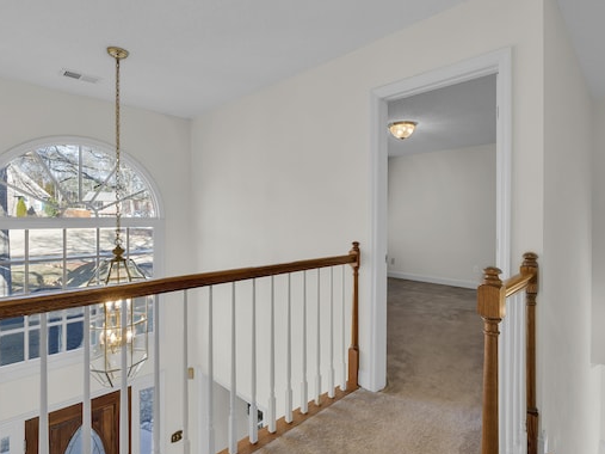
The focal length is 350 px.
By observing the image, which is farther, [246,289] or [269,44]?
[246,289]

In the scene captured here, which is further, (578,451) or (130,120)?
(130,120)

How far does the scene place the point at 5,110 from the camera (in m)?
3.26

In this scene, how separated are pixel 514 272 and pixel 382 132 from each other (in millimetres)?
1242

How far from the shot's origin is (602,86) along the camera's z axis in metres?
3.23

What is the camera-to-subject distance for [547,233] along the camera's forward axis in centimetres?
173

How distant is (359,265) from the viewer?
8.16 feet

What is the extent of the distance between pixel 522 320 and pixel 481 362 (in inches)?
54.9

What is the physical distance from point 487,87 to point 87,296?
3.34 m

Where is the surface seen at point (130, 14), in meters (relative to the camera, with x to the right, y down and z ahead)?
(-1.05, -1.30, 2.16)

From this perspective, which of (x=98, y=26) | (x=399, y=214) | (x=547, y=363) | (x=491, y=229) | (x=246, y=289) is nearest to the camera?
(x=547, y=363)

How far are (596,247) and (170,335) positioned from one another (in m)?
4.93

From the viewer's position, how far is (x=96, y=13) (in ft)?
7.07

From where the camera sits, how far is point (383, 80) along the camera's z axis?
2336 millimetres

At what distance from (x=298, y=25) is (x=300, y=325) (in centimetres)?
228

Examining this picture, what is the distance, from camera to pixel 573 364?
8.03 feet

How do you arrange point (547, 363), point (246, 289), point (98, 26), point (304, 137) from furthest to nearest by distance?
point (246, 289)
point (304, 137)
point (98, 26)
point (547, 363)

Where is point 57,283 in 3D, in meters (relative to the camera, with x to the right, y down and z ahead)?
(-2.48, 0.57, 3.70)

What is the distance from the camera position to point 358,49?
97.7 inches

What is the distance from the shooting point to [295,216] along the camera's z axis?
3049 millimetres

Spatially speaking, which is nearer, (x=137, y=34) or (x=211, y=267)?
(x=137, y=34)

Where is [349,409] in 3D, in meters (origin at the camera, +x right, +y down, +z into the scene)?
(0.29, 1.12, 2.20)

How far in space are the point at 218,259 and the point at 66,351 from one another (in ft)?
5.75
